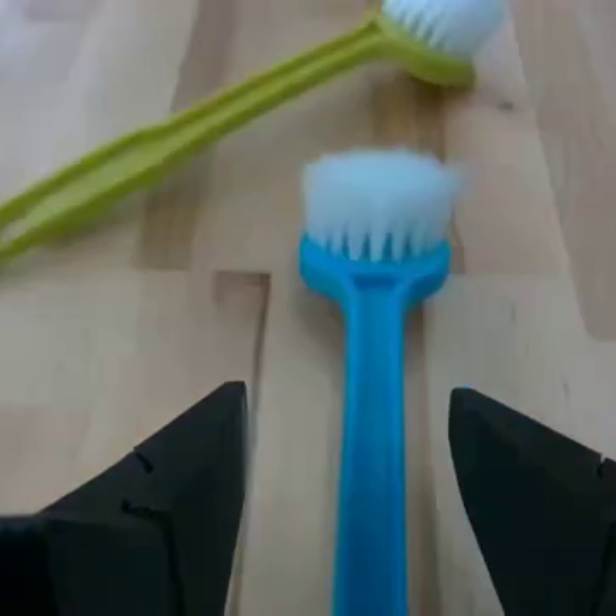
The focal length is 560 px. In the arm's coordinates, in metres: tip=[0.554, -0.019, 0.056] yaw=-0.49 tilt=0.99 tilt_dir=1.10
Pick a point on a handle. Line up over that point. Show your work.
Handle: pixel (370, 567)
Where the gripper would land: (353, 433)
Offset right in the image ≈ 0.003 m
Offset up in the image ≈ -0.027 m
Image right, in the arm's axes = (cos(yaw), sin(yaw)) = (cos(-0.49), sin(-0.49)) = (0.882, -0.471)
Image up, in the arm's axes = (-sin(yaw), cos(yaw)) = (0.471, 0.882)
Move = offset right * image right + offset up * image up = 0.003 * (0.882, -0.471) + (-0.027) * (0.471, 0.882) = (-0.010, -0.025) m
Target = tip + move = (0.554, -0.019) + (-0.010, -0.025) = (0.544, -0.044) m
Distance to move = sqrt((-0.010)^2 + (-0.025)^2) = 0.027 m
Lined up to begin with (within 0.02 m)? 0.027 >= 0.02, so no
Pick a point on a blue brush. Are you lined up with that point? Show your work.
Blue brush: pixel (380, 194)
Where the gripper would land: (353, 433)
Offset right in the image ≈ 0.010 m
Offset up in the image ≈ 0.058 m
Image right, in the arm's axes = (cos(yaw), sin(yaw)) = (cos(-0.49), sin(-0.49)) = (0.882, -0.471)
Image up, in the arm's axes = (-sin(yaw), cos(yaw)) = (0.471, 0.882)
Move = offset right * image right + offset up * image up = 0.010 * (0.882, -0.471) + 0.058 * (0.471, 0.882) = (0.036, 0.046) m
Target = tip + move = (0.554, -0.019) + (0.036, 0.046) = (0.590, 0.027) m
Distance to move = sqrt(0.036^2 + 0.046^2) = 0.058 m
Lined up (within 0.02 m)? 0.058 >= 0.02, so no
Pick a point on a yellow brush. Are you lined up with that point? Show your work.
Yellow brush: pixel (426, 33)
Where the gripper would land: (353, 433)
Offset right in the image ≈ 0.032 m
Offset up in the image ≈ 0.134 m
Image right, in the arm's axes = (cos(yaw), sin(yaw)) = (cos(-0.49), sin(-0.49)) = (0.882, -0.471)
Image up, in the arm's axes = (-sin(yaw), cos(yaw)) = (0.471, 0.882)
Move = offset right * image right + offset up * image up = 0.032 * (0.882, -0.471) + 0.134 * (0.471, 0.882) = (0.091, 0.103) m
Target = tip + move = (0.554, -0.019) + (0.091, 0.103) = (0.645, 0.084) m
Distance to move = sqrt(0.091^2 + 0.103^2) = 0.137 m
Lined up (within 0.02 m)? 0.137 >= 0.02, so no
